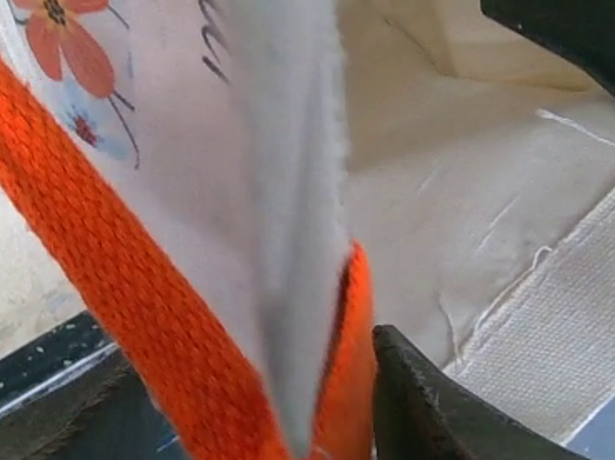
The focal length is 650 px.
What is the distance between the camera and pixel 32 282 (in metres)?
0.27

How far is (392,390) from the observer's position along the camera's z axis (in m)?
0.12

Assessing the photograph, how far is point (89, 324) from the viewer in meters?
0.30

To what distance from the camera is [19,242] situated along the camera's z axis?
0.854ft

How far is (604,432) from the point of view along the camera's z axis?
614 millimetres

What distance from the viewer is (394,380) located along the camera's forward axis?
12.1 cm
